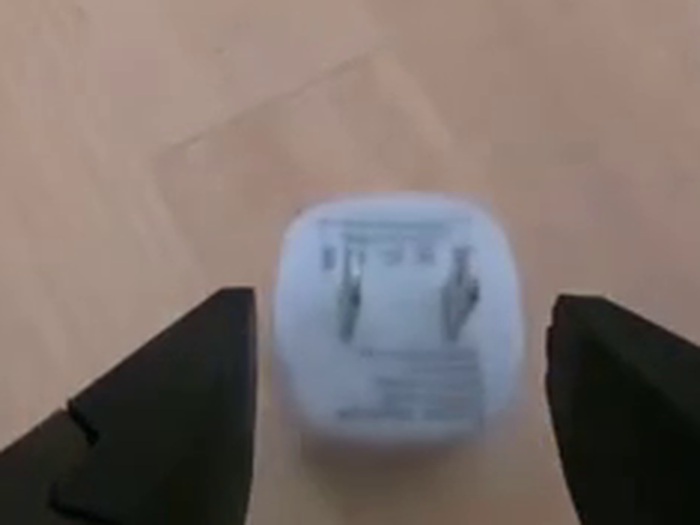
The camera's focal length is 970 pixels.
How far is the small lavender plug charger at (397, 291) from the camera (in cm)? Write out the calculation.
Actual size: about 3.0 cm
Opposite edges: (397, 195), (397, 445)
Size in pixels = 445 - 195 = 250 px
Distance from the camera = focal length * actual size / size in pixels = 970 * 3.0 / 250 = 11.6 cm
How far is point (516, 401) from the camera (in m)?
0.141
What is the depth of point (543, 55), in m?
0.165
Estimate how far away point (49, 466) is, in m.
0.065
